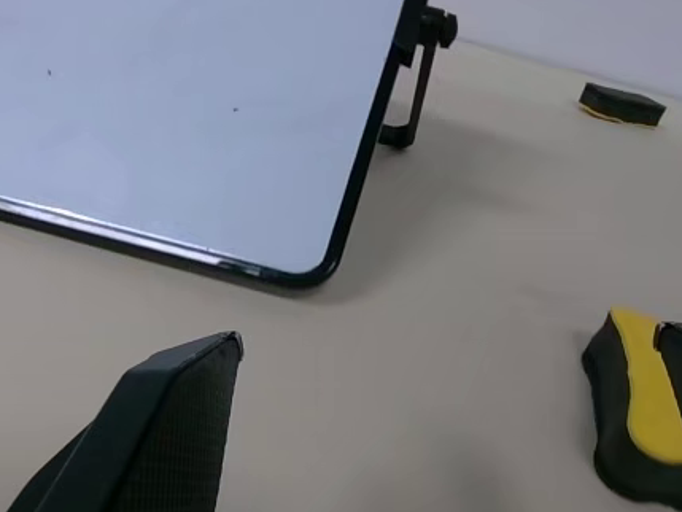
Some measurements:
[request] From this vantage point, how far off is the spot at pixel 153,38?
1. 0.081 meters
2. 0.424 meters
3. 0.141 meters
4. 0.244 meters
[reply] 4. 0.244 meters
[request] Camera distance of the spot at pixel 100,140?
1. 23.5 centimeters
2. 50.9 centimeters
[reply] 1. 23.5 centimeters
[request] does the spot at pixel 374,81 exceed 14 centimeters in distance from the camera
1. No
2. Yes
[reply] 2. Yes
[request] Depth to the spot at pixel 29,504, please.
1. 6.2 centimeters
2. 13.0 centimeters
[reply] 1. 6.2 centimeters
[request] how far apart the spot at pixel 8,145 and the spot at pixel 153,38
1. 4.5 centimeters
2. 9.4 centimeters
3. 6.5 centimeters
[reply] 3. 6.5 centimeters
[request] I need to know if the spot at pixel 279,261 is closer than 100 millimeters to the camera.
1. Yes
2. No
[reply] 2. No
